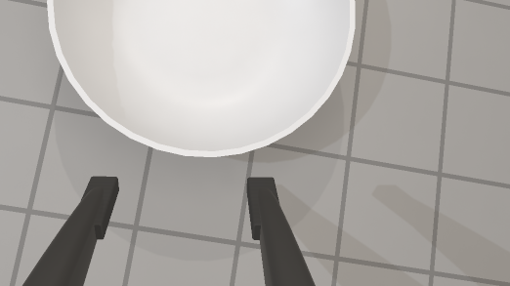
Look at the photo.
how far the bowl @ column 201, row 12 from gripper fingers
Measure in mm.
Estimated at 125 mm.
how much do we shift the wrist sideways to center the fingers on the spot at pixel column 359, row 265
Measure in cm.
I'd say 9.6 cm to the right.
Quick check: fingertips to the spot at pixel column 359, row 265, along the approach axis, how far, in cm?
That'd be 4.5 cm.
